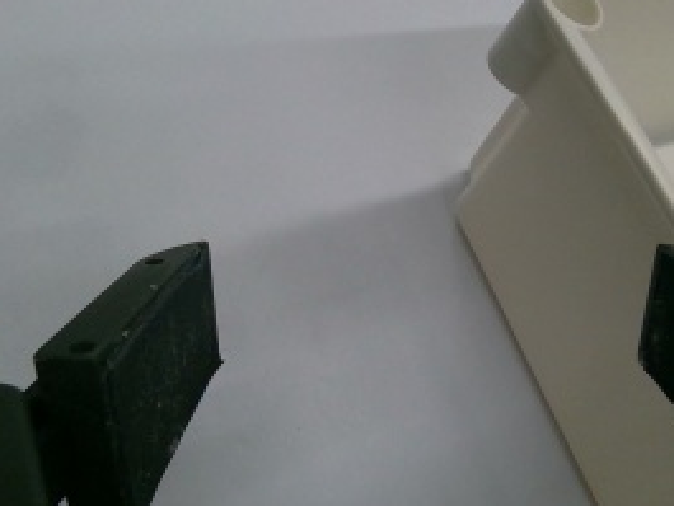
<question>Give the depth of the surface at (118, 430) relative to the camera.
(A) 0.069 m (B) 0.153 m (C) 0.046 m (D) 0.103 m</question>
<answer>(A) 0.069 m</answer>
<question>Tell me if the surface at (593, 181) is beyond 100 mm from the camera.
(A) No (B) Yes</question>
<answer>(B) Yes</answer>
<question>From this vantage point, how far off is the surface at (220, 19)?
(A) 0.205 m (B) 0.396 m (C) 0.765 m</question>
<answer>(A) 0.205 m</answer>
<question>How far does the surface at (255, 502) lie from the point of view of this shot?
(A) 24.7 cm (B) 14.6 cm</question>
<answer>(B) 14.6 cm</answer>
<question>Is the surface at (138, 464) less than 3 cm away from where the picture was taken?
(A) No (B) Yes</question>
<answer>(A) No</answer>
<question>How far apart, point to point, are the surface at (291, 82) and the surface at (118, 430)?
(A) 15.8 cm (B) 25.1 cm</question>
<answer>(A) 15.8 cm</answer>
